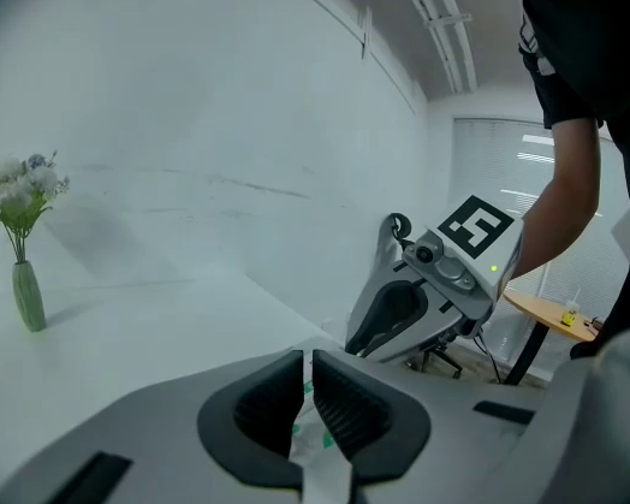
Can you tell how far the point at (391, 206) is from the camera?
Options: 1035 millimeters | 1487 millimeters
1487 millimeters
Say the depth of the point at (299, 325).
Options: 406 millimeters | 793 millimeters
406 millimeters
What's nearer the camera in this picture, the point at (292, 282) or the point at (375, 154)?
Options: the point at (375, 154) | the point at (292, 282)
the point at (292, 282)
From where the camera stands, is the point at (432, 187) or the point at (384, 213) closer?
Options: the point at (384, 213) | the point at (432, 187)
the point at (384, 213)
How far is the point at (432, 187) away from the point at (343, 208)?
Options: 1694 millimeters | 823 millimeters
1694 millimeters
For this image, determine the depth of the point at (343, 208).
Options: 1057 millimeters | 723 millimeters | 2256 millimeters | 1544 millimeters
1057 millimeters
